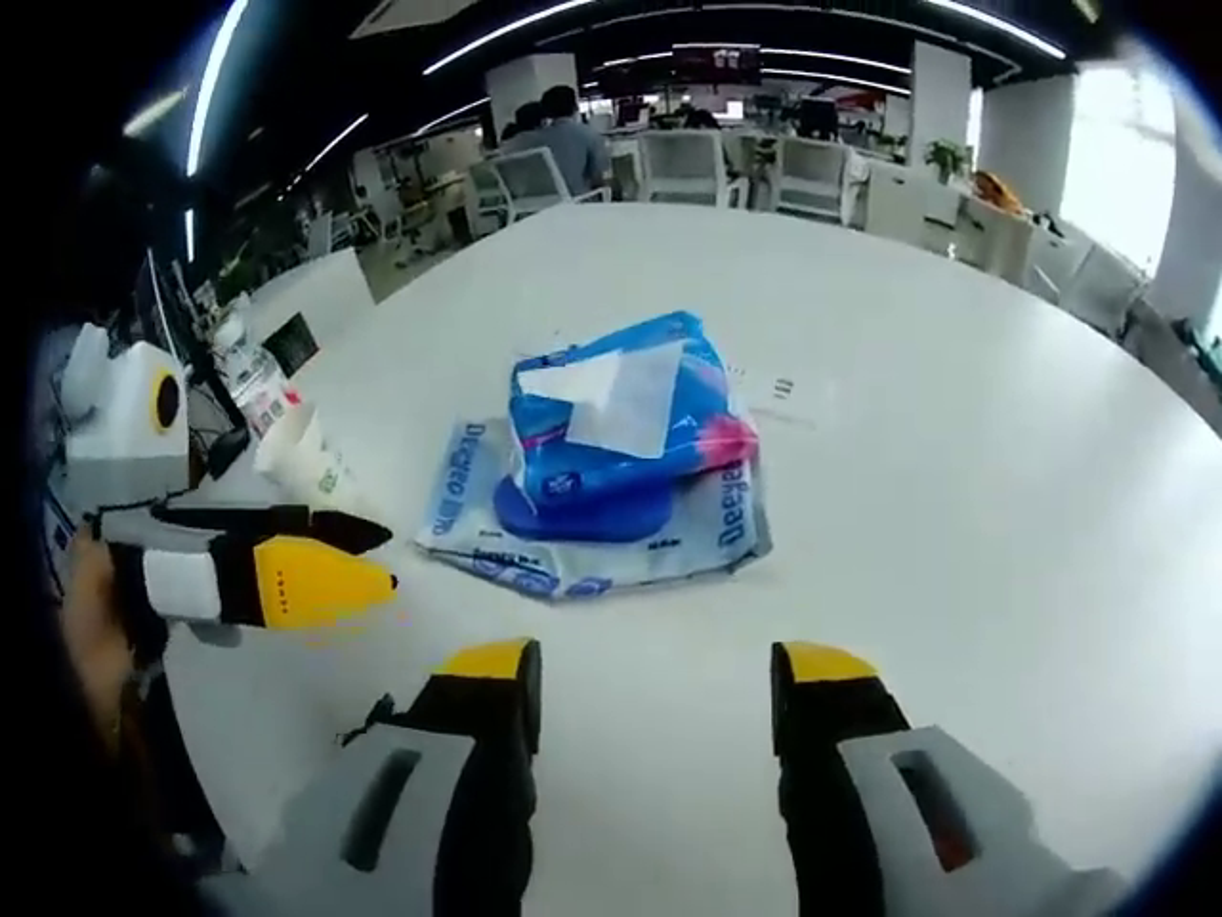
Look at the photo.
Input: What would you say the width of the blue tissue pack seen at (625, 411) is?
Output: 8.7cm
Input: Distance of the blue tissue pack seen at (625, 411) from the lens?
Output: 21.1cm
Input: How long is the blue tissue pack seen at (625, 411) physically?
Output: 12.3cm
